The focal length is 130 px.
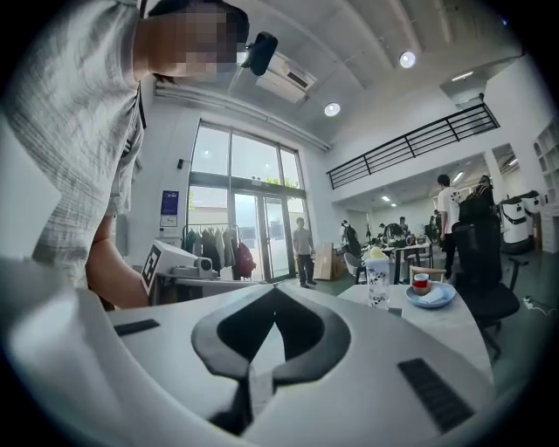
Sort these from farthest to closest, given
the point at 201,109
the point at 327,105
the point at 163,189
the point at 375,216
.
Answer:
the point at 375,216 → the point at 327,105 → the point at 201,109 → the point at 163,189

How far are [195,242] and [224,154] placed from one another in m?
2.355

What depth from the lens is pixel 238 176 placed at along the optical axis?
322.1 centimetres

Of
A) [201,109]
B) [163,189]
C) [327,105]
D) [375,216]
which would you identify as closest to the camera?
[163,189]

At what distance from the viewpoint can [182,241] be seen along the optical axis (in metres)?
2.016

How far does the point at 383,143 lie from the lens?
3.194 metres

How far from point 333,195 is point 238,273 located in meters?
4.212

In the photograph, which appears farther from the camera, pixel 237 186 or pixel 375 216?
pixel 375 216

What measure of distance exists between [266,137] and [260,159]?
0.908 metres

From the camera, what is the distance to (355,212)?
584.1 cm

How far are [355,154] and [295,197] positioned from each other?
271.8cm

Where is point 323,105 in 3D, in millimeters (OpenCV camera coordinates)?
(1634, -4191, 3722)

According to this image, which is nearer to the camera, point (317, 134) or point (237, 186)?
point (237, 186)

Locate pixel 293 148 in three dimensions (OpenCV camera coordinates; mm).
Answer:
(590, -2738, 4617)

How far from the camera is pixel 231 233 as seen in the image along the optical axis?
2398 mm

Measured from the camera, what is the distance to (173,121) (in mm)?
2132

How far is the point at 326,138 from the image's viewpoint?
496.1 centimetres

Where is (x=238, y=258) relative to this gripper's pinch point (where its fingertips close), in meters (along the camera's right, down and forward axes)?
(-0.739, 0.662, 2.287)

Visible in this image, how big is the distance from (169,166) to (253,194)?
203.5 cm

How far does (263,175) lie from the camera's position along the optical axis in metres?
3.693

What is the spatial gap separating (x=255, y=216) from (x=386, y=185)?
399.6 centimetres

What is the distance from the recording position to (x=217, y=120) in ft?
9.603

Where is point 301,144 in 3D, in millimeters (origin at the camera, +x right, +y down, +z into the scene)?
(880, -2880, 4515)

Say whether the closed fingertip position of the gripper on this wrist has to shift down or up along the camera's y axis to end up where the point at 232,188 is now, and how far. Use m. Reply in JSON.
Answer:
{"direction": "up", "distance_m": 0.851}

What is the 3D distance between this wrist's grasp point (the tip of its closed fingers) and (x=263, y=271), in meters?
3.320

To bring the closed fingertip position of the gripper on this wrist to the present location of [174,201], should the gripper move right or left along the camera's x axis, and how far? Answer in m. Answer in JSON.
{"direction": "left", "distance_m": 1.894}

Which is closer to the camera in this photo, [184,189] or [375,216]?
[184,189]
